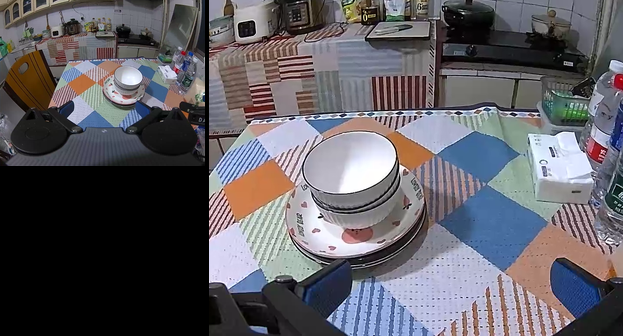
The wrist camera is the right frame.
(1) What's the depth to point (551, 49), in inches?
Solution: 54.3 in
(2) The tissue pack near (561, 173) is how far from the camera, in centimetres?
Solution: 46.1 cm
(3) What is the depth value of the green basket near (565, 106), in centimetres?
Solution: 56.4 cm
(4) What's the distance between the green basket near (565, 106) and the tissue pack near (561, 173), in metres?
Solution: 0.175 m
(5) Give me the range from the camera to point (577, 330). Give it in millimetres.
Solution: 61 mm
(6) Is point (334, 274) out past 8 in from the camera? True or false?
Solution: false
